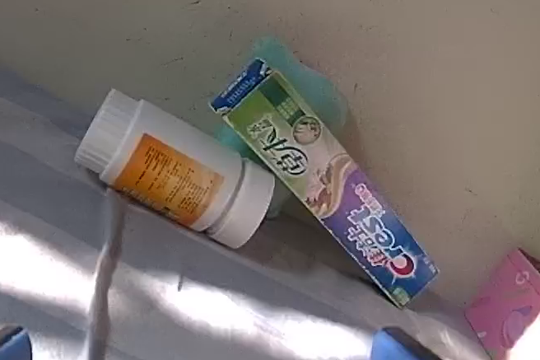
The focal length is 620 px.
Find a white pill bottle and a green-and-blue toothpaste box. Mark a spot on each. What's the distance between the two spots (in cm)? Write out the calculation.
White pill bottle: pixel (142, 151), depth: about 30.9 cm
Green-and-blue toothpaste box: pixel (262, 106), depth: about 31.7 cm
Offset in the image plane: about 6.6 cm
Depth offset = 31.7 - 30.9 = 0.8 cm
Straight-line distance = sqrt(offset in the image plane^2 + depth offset^2) = sqrt(6.6^2 + 0.8^2) = 6.6 cm
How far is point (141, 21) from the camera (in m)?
0.405
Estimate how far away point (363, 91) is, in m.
0.418
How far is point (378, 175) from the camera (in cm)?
44.3
